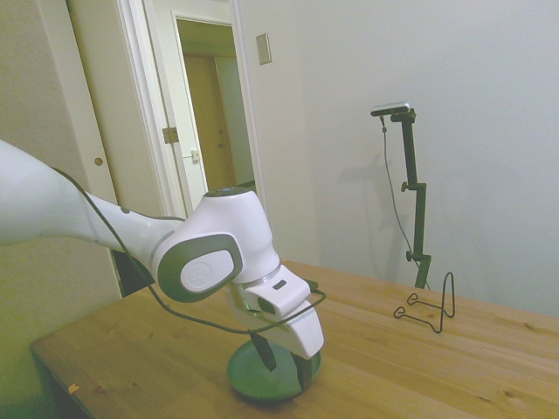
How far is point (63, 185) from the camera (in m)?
0.393
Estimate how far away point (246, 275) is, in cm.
48.9
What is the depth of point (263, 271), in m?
0.493
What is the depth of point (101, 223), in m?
0.475
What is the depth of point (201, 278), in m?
0.435
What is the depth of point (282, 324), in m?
0.505
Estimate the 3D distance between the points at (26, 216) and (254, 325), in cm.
36.1
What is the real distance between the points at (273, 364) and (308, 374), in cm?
9.4
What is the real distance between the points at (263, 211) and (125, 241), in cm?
20.6
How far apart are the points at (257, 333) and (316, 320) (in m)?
0.151
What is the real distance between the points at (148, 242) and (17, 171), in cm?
20.0
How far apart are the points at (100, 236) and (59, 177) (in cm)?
11.6
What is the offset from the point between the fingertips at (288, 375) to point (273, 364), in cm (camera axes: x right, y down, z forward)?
-2.6, -0.6, 2.9
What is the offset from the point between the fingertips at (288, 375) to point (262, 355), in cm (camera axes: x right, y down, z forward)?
-4.6, -2.6, 2.1
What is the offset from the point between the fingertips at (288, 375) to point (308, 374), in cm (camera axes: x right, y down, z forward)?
3.1, -2.2, -4.3
